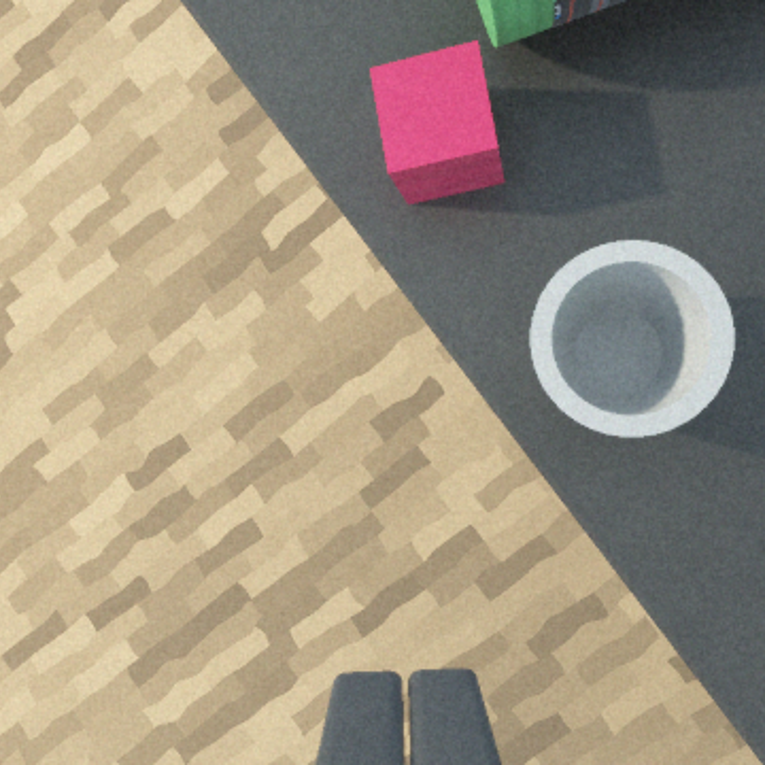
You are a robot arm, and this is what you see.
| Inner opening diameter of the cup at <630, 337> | 4 cm |
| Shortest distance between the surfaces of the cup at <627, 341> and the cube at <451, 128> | 4 cm |
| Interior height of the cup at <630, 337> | 4 cm |
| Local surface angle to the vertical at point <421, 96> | 90° |
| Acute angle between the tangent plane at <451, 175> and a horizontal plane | 90° |
